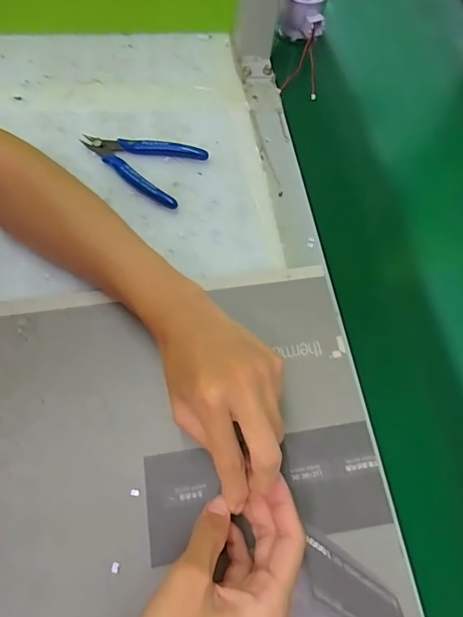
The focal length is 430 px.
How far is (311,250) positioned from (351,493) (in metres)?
0.211

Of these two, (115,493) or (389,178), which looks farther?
(389,178)

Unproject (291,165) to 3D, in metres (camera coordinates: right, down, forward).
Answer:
(0.063, -0.151, 0.455)

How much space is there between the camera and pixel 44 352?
34.5cm

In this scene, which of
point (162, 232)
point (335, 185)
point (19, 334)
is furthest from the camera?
point (335, 185)

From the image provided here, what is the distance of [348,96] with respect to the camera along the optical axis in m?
0.586

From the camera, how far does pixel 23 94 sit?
46.1 centimetres

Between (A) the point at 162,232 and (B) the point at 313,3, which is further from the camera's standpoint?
(B) the point at 313,3

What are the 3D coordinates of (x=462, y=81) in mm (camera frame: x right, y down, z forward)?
(316, -311, 592)

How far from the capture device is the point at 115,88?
0.475 metres

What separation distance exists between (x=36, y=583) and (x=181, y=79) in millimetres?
485

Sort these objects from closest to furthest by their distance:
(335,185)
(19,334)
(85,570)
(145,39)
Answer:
(85,570), (19,334), (145,39), (335,185)

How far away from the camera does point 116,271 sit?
0.321m

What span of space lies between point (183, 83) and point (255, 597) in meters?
0.479

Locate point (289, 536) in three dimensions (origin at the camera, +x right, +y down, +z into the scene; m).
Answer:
(0.035, 0.136, 0.258)

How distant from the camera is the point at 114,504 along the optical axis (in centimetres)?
30.3

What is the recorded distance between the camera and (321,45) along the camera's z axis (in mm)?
564

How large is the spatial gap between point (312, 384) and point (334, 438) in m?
0.043

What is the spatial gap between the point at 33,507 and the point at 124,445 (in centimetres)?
7.1

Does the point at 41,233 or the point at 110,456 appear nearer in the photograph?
the point at 110,456

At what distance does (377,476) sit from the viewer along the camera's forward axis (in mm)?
316

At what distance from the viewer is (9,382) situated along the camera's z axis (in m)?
0.332

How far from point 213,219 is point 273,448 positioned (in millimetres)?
232
